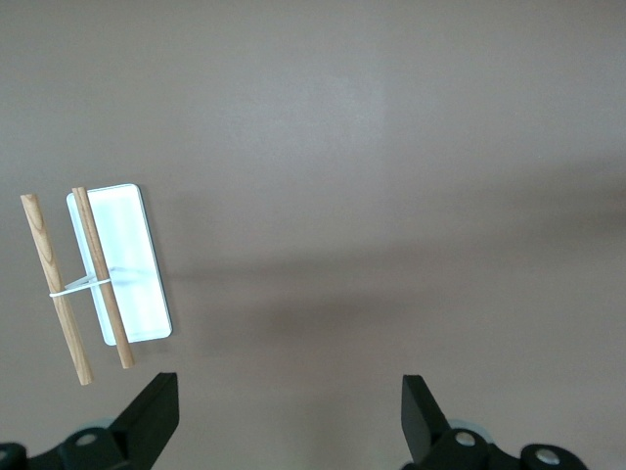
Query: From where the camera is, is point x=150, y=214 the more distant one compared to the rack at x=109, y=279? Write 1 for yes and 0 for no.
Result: 1
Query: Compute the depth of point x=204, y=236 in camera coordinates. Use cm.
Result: 56.0 cm
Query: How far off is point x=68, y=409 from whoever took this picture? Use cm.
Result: 61.1 cm
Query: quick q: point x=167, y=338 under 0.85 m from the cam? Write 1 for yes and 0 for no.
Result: 1
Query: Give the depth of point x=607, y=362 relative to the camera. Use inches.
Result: 23.8 in
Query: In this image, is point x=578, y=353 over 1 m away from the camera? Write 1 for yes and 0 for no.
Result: 0
